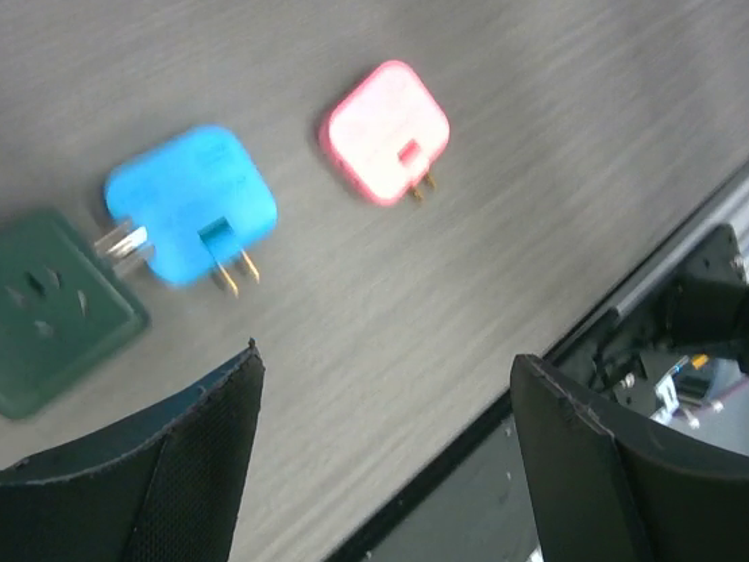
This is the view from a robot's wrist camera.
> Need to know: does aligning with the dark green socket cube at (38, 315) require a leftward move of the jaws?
yep
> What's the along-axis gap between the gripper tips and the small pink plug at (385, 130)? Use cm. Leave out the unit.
16.8
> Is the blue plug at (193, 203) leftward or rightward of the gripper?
left
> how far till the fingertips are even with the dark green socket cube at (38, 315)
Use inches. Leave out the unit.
1.1
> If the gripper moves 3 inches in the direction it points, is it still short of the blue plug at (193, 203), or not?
yep
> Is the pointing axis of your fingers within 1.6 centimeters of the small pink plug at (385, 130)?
nope
